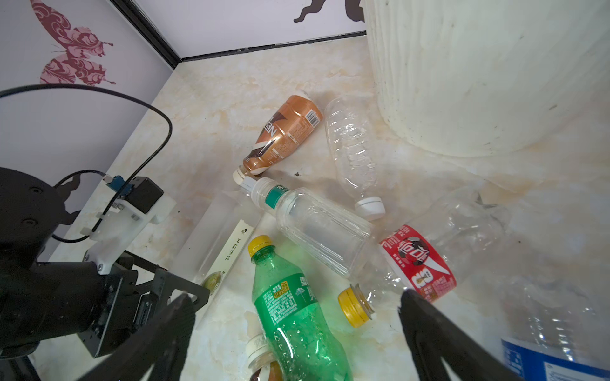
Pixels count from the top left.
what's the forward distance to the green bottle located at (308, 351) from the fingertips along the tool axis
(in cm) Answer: Close to 3.9 centimeters.
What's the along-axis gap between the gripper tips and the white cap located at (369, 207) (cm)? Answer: Roughly 13.9 centimeters ahead of the tips.
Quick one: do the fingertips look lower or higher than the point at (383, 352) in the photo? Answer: The fingertips are higher in the photo.
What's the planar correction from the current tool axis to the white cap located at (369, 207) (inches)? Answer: Shift 3.3 inches to the right and 1.8 inches down.
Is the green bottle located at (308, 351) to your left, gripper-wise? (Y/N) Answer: N
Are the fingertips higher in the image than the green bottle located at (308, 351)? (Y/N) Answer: Y.
